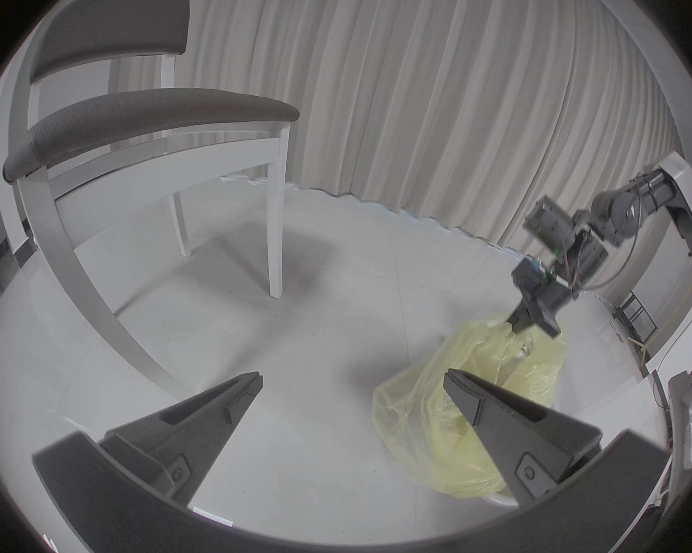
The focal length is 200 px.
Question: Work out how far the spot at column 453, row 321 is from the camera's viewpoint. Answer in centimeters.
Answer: Approximately 58.4 centimeters

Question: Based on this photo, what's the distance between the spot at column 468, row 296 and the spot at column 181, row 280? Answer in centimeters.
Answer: Approximately 96.4 centimeters

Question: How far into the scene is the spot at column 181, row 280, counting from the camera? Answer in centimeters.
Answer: Approximately 45.9 centimeters

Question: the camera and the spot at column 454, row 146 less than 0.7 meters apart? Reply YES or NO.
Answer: NO

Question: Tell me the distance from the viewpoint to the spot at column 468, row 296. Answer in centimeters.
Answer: Approximately 70.4 centimeters

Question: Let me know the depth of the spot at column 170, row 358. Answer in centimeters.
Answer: Approximately 31.1 centimeters

